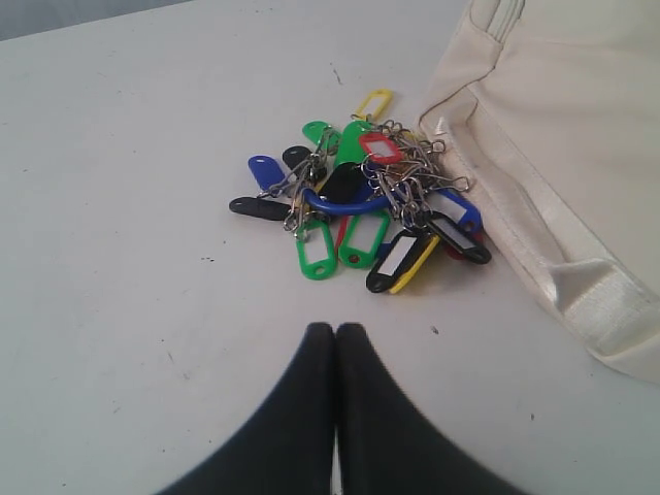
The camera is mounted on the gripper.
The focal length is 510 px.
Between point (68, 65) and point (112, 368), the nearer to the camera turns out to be point (112, 368).
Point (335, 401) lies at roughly 9.3 centimeters from the camera.
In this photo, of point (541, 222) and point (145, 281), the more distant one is point (145, 281).
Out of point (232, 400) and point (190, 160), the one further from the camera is point (190, 160).
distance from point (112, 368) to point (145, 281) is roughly 6.0 centimeters
